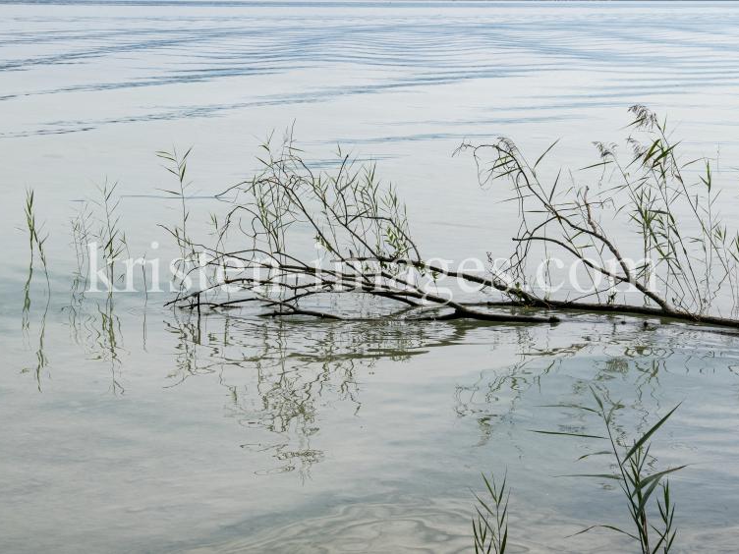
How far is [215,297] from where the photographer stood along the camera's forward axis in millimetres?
6804

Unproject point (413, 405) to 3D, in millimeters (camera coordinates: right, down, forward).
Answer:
(246, 722, 4527)

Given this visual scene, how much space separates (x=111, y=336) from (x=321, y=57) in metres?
26.0

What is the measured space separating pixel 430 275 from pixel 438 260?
0.85m

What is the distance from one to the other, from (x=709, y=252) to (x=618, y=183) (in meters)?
2.89

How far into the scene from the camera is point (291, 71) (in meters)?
25.6

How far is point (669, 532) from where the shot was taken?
3.20 meters

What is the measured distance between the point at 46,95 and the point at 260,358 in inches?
643

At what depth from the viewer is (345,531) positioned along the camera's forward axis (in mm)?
3262

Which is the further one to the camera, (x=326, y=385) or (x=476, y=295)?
(x=476, y=295)

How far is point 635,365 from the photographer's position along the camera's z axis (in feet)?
16.6

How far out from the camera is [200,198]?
1035 cm

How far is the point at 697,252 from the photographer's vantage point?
792cm

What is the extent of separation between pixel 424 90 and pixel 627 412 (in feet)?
60.0

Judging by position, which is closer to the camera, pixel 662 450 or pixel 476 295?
pixel 662 450

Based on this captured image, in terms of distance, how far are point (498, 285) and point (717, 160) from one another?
7.18 m

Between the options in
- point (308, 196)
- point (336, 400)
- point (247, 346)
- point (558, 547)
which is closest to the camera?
point (558, 547)

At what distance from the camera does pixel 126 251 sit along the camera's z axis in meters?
8.00

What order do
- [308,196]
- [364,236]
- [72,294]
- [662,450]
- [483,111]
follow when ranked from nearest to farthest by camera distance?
[662,450], [72,294], [364,236], [308,196], [483,111]

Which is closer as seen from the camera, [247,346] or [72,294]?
[247,346]

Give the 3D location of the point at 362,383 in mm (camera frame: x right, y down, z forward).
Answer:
(-45, 643, 4856)

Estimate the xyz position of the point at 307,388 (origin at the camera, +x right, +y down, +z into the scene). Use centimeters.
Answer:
(-37, 66, 475)

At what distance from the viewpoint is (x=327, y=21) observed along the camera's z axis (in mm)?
53570
